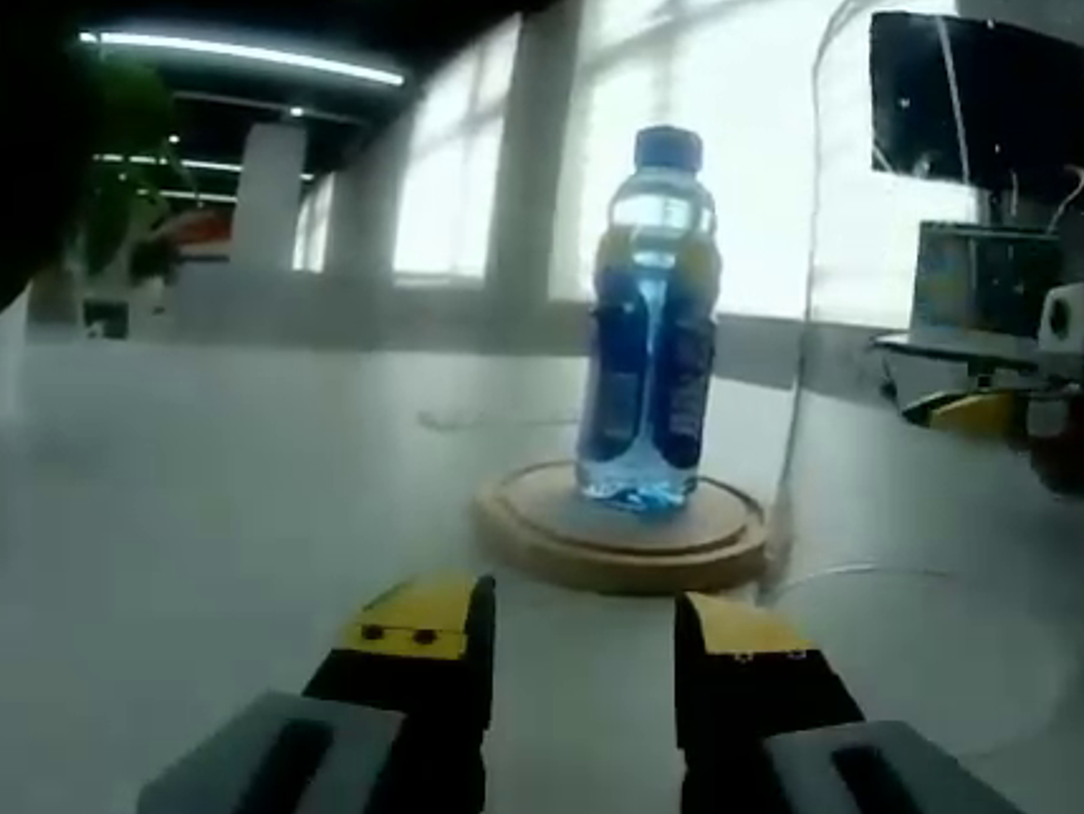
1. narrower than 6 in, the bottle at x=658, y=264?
Yes.
